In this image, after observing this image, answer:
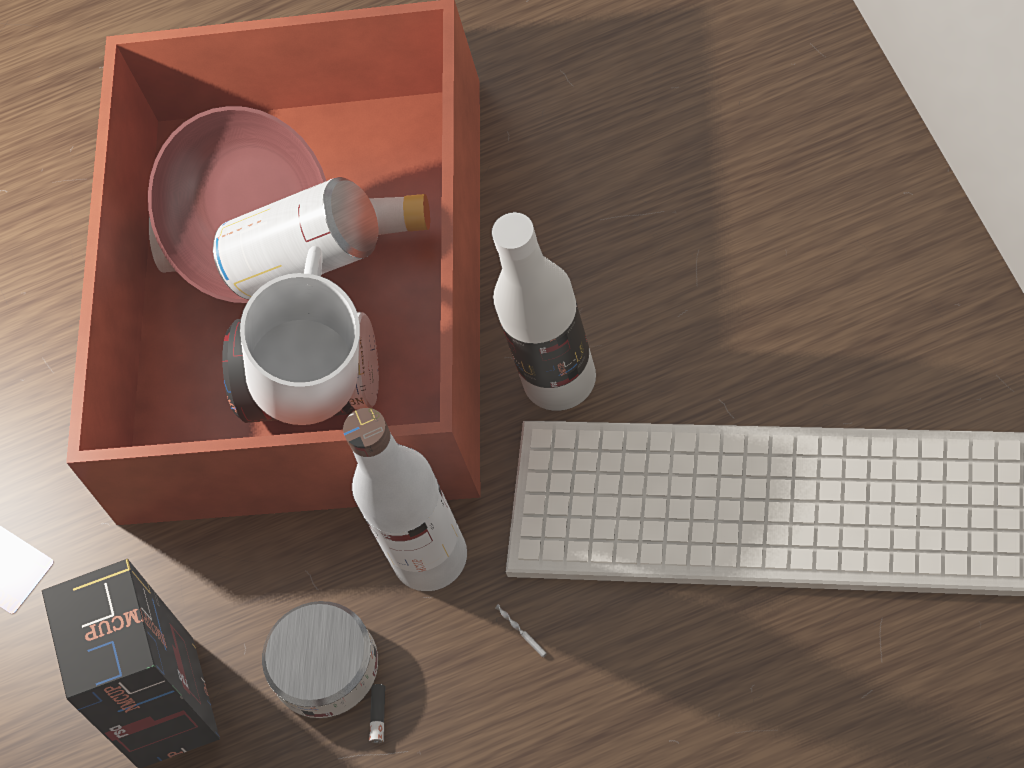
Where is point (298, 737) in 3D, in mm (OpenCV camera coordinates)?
(-163, 269, 1680)

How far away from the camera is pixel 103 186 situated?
5.902ft

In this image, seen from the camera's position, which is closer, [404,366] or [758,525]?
[758,525]

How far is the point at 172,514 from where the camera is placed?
177.1 centimetres

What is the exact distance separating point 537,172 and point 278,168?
22.6 centimetres

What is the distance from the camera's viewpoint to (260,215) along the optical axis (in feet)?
5.68

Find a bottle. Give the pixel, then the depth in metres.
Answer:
(540, 319), 1.644 metres

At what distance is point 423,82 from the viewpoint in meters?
1.92

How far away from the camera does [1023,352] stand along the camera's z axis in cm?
172.7

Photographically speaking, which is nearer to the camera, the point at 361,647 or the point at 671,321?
the point at 361,647

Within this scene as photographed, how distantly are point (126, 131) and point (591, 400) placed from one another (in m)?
0.46

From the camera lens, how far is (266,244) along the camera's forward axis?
5.636ft

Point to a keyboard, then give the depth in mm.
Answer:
(770, 507), 1684 mm

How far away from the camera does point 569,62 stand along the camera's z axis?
1925mm

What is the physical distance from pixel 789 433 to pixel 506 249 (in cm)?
29.1

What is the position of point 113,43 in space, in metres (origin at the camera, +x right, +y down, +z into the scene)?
(-0.337, -0.288, 1.864)

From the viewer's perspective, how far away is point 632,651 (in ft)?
5.47

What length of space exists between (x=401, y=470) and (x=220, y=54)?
48.9 cm
